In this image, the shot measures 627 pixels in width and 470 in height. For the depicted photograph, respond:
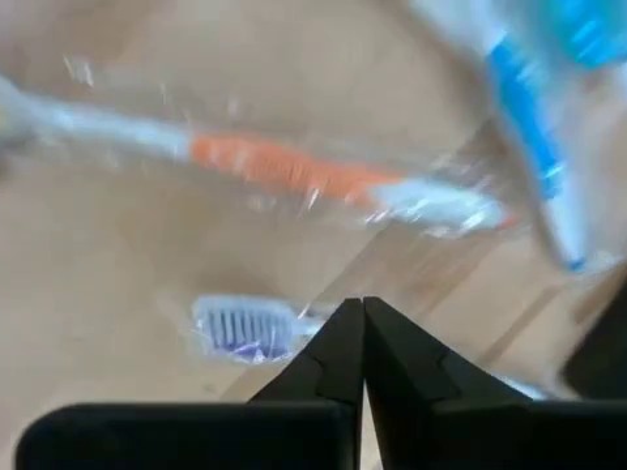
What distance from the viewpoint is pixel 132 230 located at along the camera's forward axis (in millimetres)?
110

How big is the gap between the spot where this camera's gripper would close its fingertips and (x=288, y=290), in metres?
0.03

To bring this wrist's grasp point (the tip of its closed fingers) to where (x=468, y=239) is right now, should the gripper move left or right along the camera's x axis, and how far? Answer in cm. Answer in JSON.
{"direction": "right", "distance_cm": 4.4}

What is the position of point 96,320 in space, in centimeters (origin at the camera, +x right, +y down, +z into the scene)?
(-5.9, 2.3, 11.6)

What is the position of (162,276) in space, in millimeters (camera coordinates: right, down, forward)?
(-42, 11, 118)

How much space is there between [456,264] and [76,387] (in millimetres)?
131

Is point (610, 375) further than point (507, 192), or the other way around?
point (610, 375)

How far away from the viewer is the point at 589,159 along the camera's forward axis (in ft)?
0.54

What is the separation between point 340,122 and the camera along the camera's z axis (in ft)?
0.39

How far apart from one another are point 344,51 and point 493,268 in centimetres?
10.5

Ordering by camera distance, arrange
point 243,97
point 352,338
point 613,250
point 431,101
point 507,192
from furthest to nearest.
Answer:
point 613,250 → point 507,192 → point 431,101 → point 243,97 → point 352,338

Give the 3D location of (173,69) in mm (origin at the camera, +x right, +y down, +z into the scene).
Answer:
(-33, -38, 99)

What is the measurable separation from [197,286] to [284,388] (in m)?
0.07

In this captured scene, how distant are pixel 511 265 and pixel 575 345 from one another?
3.31 inches

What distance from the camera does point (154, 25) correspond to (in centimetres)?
9.5

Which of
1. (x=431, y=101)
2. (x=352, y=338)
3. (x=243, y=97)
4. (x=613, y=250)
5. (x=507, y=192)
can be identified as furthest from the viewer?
(x=613, y=250)

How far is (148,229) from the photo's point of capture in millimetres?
112

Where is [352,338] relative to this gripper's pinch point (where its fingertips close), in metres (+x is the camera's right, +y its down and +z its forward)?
(-0.006, -0.001, -0.029)

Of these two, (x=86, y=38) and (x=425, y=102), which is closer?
(x=86, y=38)

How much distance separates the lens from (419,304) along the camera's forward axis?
160 mm

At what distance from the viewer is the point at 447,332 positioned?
6.77 inches

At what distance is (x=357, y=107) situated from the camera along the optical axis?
120 mm

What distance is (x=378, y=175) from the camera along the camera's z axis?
0.13 meters

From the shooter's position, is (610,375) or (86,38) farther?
(610,375)

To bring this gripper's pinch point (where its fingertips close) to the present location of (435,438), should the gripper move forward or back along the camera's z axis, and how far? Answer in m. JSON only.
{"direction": "back", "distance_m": 0.054}

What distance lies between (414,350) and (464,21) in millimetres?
89
